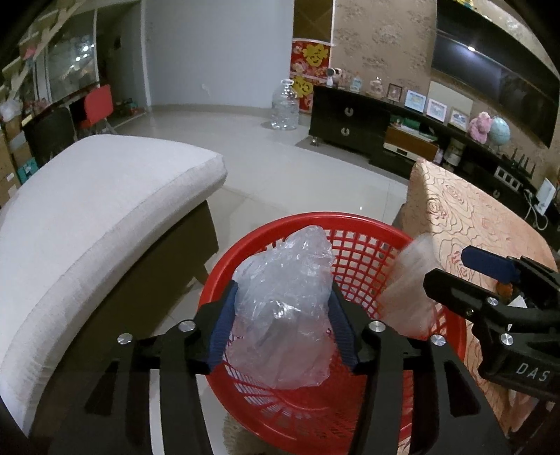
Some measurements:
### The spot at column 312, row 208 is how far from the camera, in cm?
Roughly 95.0 centimeters

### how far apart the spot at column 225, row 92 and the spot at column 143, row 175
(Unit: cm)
Roughly 214.4 centimeters

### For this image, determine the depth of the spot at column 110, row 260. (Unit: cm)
Roughly 23.3 centimeters

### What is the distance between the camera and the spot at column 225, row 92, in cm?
Roughly 191.0 centimeters

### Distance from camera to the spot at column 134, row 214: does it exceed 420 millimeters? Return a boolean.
False

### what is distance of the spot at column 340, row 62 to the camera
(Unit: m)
Roughly 1.246 meters

